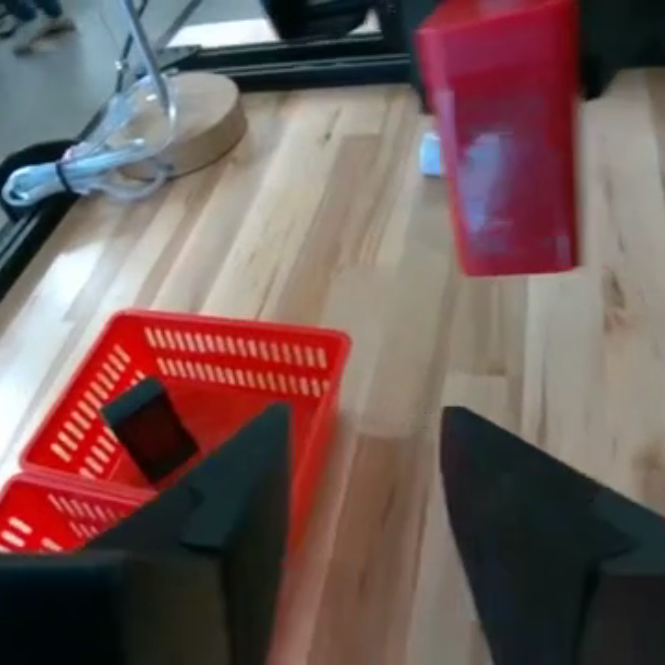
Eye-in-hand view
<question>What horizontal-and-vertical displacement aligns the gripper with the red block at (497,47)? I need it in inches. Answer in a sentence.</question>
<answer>The move is 1.0 inches right and 2.7 inches up.</answer>
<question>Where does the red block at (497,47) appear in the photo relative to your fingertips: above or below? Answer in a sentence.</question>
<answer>In the photo, the red block at (497,47) is above the fingertips.</answer>
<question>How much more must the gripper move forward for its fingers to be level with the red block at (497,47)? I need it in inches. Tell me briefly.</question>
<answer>1.0 inches in the pointing direction.</answer>
